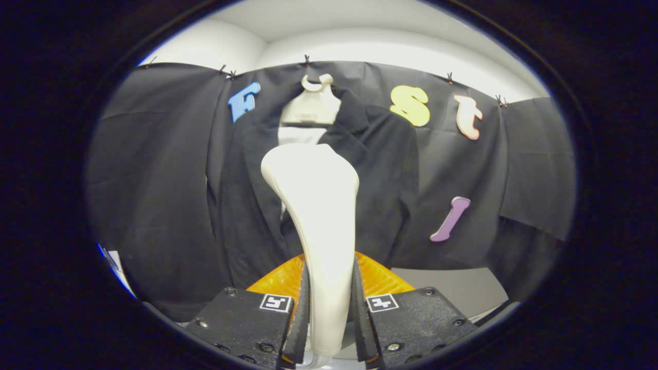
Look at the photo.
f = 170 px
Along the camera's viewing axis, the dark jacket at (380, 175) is 9.9 inches out.
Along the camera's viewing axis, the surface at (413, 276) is 17.2 inches out.
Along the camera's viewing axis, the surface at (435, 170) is 24.5 inches out.
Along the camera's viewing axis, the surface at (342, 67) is 25.1 inches out.
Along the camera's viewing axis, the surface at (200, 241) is 32.2 inches out.
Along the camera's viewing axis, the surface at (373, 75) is 24.0 inches out.
